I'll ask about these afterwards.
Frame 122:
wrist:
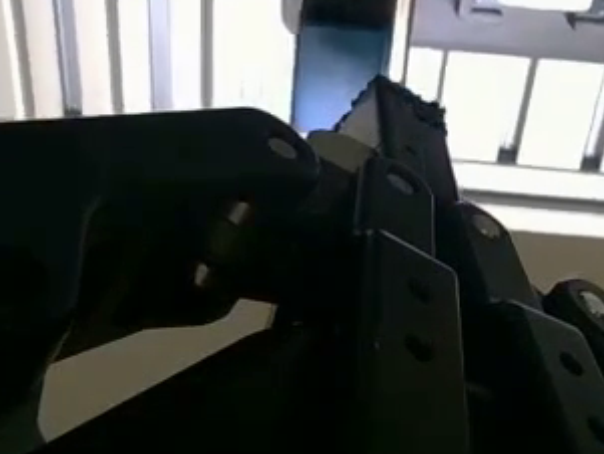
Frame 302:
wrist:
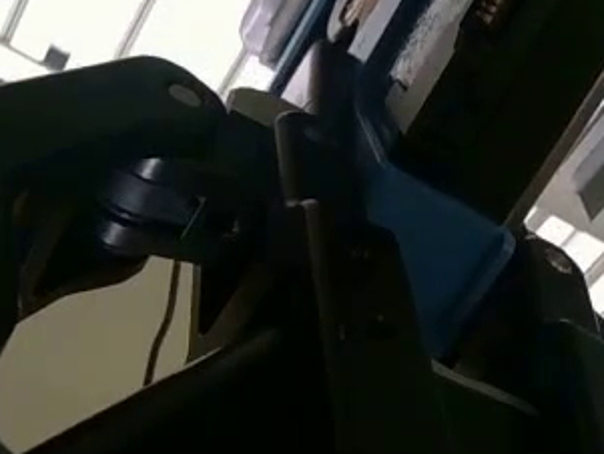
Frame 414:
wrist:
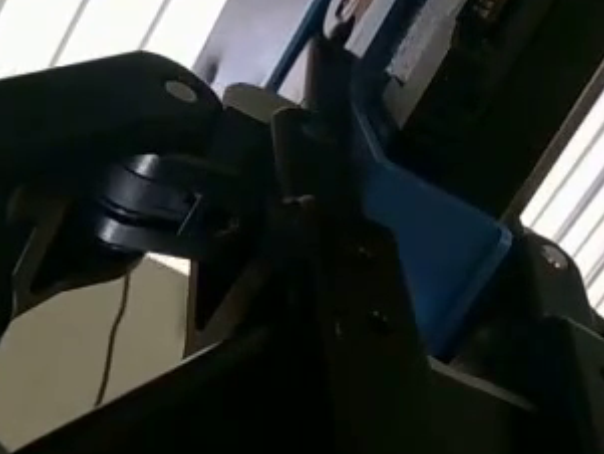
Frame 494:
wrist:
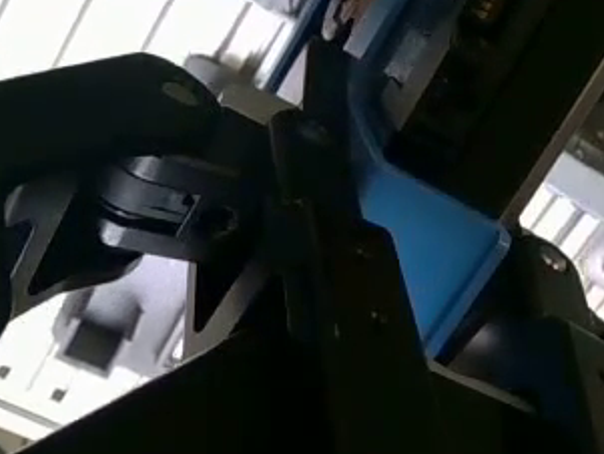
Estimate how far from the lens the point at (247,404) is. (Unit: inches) 3.2 inches
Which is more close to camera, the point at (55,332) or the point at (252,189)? the point at (252,189)
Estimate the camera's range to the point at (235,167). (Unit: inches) 4.4 inches
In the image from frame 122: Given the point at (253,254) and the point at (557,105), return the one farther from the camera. the point at (557,105)
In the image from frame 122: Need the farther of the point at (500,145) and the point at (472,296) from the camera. the point at (500,145)
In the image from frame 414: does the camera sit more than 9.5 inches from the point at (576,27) no
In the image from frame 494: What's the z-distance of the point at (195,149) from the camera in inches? 4.2 inches
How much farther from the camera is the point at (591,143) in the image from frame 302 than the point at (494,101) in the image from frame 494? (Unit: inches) 6.7 inches
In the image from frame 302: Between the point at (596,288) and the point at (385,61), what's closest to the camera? the point at (385,61)
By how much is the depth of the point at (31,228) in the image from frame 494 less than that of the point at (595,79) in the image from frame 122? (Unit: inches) 9.6 inches
